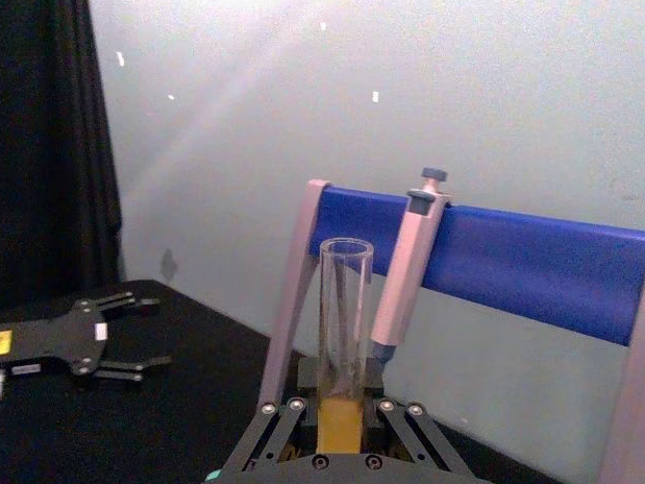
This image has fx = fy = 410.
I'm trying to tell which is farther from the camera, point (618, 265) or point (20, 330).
point (20, 330)
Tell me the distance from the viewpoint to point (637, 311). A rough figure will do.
about 23 cm
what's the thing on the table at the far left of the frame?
another robot gripper
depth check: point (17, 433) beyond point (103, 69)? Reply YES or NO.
NO
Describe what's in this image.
A gripper holds a clear tube with some orange-yellow liquid in the bottom, in front of a pipette hanging on a blue and pinkish stand, with another robot gripper on the black table to the left.
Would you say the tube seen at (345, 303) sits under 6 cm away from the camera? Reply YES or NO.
NO
